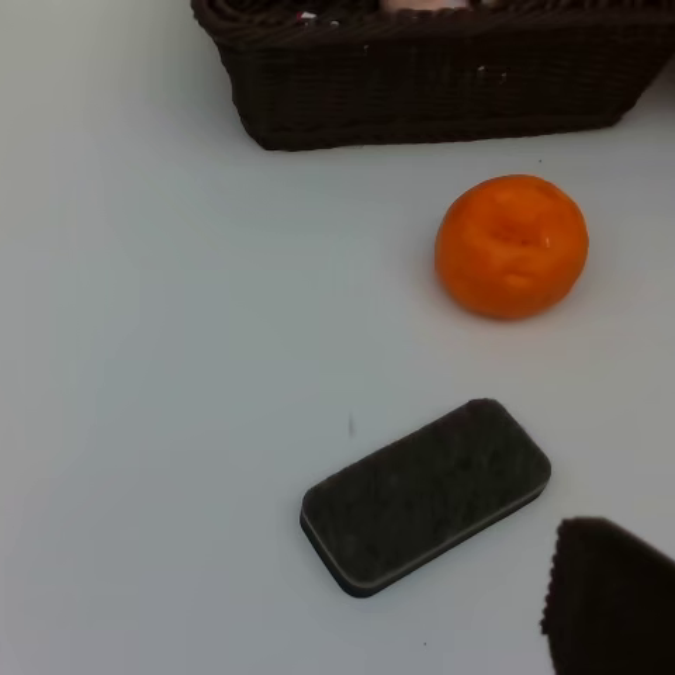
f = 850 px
Operator: If I flick the orange at (511,246) sideways toward whichever left-or-right border of the image is farthest, does it go right or left?
Robot: Left
Operator: Would telling the robot to swing its gripper rightward in the camera frame send it away from it or toward it, with respect to the eraser?
Robot: Toward it
Operator: If someone wants to set a spoon beside the eraser on the side opposite the gripper, which side, right or left, in the camera's view should they use?
Robot: Right
Operator: With y pointing up, when moving the mouse from the eraser to the orange at (511,246), is the vertical offset positive or negative?
Robot: Positive
Operator: If a wipe transition reveals the image starting from the right edge, is the gripper revealed before or after the orange at (511,246)?
Robot: After
